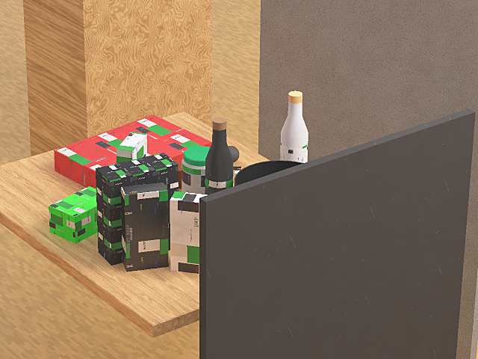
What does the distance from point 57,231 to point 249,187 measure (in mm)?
693

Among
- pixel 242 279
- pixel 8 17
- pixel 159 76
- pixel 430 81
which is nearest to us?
pixel 242 279

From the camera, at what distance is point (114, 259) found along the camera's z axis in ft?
11.146

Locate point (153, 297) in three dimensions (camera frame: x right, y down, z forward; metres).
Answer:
(-0.169, 0.233, 3.289)

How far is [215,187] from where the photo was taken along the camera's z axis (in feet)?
11.584

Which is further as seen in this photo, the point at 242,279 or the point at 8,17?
the point at 8,17

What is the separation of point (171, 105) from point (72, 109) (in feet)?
1.043

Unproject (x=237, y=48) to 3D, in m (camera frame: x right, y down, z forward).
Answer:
(-0.007, -0.486, 6.157)

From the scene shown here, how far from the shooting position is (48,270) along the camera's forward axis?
4.655m

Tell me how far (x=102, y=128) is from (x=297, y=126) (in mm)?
1443

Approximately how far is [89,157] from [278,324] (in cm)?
79.9

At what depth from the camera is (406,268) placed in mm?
3302

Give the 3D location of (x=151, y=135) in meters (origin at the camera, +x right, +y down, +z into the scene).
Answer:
(-0.201, -0.101, 3.841)

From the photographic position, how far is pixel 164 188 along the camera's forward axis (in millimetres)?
3328

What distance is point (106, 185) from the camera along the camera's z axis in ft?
10.928

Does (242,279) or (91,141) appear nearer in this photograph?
(242,279)

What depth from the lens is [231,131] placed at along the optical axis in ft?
18.042

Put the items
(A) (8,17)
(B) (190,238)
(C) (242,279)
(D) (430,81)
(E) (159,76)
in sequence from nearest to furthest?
1. (C) (242,279)
2. (B) (190,238)
3. (D) (430,81)
4. (E) (159,76)
5. (A) (8,17)

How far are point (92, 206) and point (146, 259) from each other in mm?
200

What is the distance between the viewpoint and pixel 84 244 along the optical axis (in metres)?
3.479

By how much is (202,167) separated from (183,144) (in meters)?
0.213

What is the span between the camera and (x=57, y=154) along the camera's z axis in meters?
3.762
